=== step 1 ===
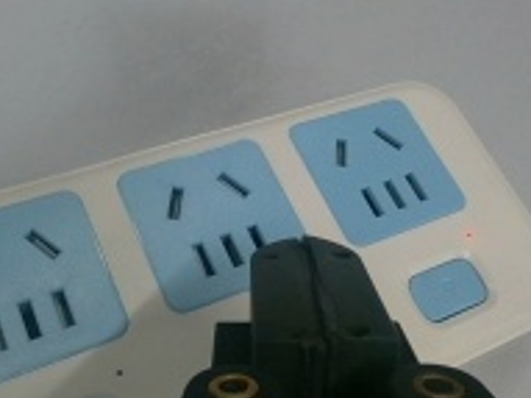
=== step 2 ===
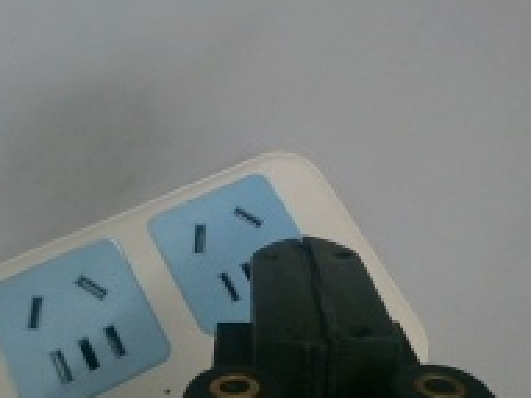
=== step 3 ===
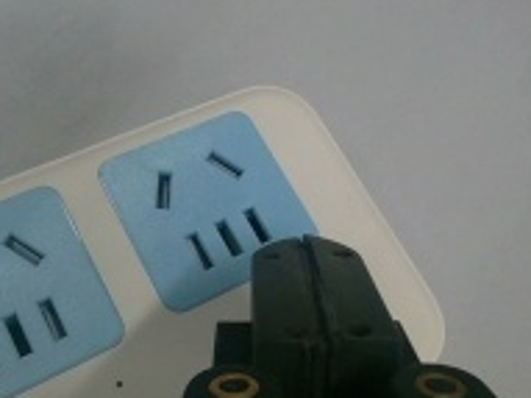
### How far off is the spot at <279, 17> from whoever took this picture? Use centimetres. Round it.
The camera is 18 cm from the spot at <279, 17>.

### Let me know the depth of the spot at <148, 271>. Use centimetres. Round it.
Looks like 11 cm.

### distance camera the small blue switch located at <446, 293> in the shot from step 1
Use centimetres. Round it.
Around 13 cm.

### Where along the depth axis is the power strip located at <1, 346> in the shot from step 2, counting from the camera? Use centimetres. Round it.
I'd say 13 cm.

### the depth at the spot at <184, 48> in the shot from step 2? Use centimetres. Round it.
Somewhere near 22 cm.

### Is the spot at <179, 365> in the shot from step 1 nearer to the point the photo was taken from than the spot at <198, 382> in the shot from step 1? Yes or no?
No.

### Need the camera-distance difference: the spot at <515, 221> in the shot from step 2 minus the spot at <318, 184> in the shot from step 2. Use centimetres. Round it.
By about 4 cm.

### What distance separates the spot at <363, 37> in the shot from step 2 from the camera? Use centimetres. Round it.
Estimated at 23 cm.

